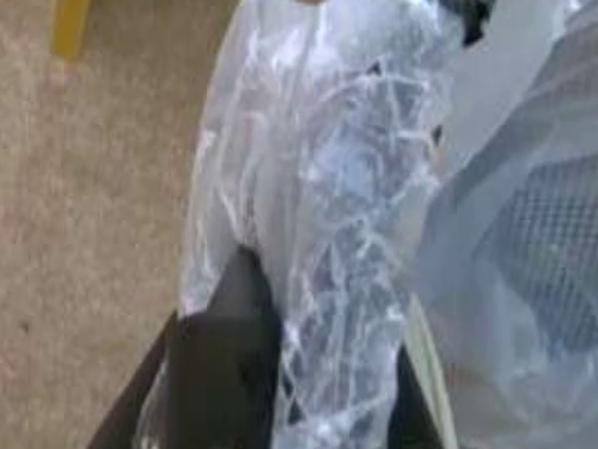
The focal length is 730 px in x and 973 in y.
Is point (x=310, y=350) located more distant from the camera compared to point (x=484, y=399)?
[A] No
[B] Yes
A
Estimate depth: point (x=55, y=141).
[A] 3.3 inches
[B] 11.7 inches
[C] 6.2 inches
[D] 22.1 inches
D
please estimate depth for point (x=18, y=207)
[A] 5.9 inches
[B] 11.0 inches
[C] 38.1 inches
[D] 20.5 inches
D
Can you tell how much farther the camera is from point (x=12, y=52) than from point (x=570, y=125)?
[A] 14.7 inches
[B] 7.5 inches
A
